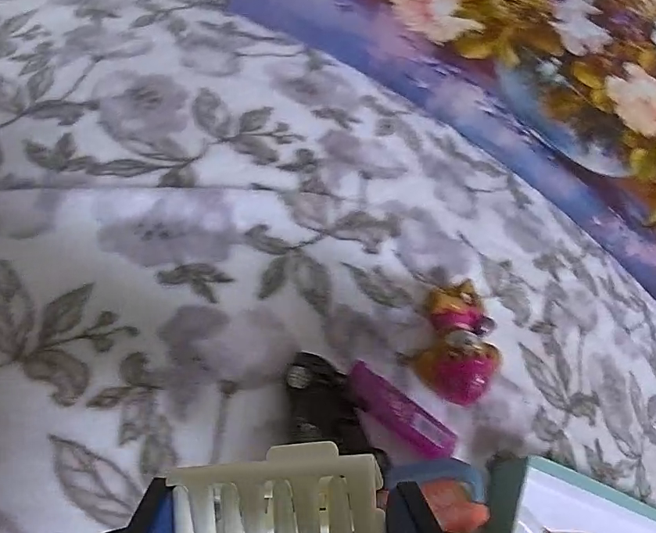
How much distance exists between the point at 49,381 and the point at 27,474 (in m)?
0.04

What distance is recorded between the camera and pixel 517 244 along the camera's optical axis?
37.0 cm

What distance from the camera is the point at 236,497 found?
99 mm

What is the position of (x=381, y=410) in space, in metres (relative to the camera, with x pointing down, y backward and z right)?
(0.068, -0.220, 0.026)

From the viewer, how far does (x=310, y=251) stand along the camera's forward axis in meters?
0.27

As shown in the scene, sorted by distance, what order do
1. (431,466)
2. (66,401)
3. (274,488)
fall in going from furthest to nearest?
(431,466) > (66,401) > (274,488)

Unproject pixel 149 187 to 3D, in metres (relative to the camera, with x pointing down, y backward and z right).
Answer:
(-0.047, -0.253, -0.097)

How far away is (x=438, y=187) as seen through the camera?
35.7 centimetres

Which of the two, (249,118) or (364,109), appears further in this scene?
(364,109)

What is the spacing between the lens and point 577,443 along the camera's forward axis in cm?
29.5

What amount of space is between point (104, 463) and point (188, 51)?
29.5 cm

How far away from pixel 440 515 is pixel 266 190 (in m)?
0.20

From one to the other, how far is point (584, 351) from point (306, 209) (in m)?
0.25

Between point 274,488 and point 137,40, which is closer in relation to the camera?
point 274,488

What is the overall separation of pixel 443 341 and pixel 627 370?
0.24 m

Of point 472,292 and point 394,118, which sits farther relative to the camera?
point 394,118

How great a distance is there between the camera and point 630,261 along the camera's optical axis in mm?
447

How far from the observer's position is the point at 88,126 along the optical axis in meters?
0.26

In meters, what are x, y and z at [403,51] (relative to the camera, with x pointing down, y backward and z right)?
(-0.188, -0.383, 0.067)

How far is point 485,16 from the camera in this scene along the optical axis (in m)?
0.34

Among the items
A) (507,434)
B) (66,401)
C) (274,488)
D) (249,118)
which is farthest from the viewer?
(249,118)

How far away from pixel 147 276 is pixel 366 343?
12.1cm

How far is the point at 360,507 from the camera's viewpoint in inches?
3.86
